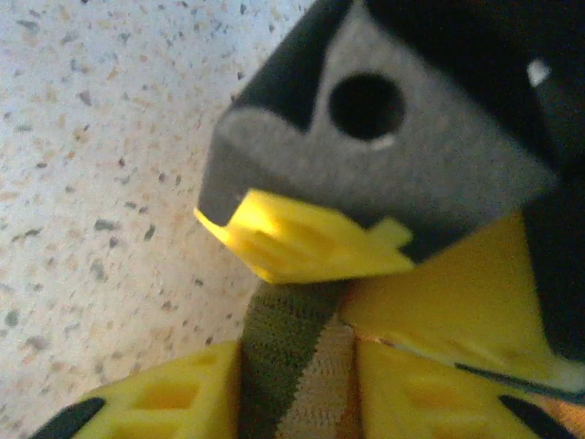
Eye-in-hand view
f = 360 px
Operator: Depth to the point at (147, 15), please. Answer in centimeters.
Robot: 9.8 centimeters
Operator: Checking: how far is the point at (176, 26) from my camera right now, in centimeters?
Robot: 10.2 centimeters
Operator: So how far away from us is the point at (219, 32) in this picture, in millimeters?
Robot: 109 millimeters
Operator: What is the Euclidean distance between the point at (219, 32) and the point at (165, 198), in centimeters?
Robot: 5.5 centimeters
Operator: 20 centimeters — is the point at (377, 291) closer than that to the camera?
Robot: yes
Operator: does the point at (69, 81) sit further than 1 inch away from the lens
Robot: yes
